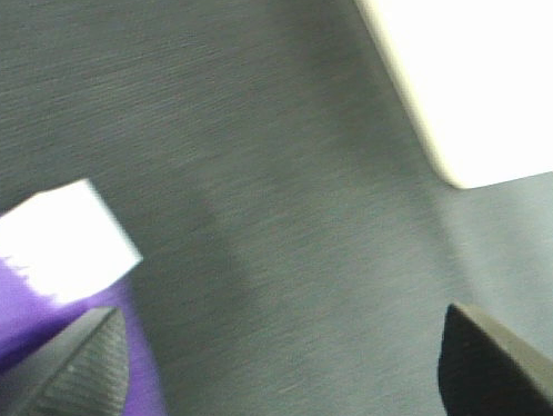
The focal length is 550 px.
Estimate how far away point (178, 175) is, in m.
0.173
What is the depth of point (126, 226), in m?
0.154
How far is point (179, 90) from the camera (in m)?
0.184
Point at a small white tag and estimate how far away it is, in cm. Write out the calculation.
Location: (58, 239)
Edges: (29, 199), (93, 295)
Size in the image = sqrt((93 - 29)^2 + (295 - 199)^2) = 115 px
True size: about 2.9 cm
Depth = focal length * true size / size in the image = 550 * 2.9 / 115 = 13.9 cm
